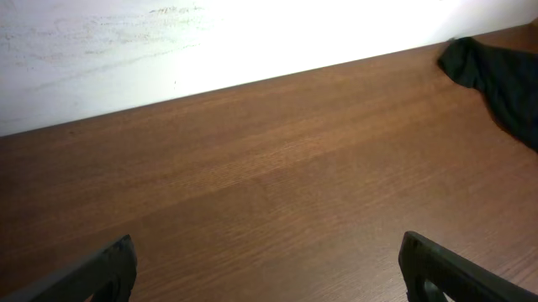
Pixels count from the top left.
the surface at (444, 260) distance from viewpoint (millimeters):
73
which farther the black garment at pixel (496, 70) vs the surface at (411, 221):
black garment at pixel (496, 70)
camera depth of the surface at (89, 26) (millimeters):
250
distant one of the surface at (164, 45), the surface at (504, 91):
surface at (504, 91)
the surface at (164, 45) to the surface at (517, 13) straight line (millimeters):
788
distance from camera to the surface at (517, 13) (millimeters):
626
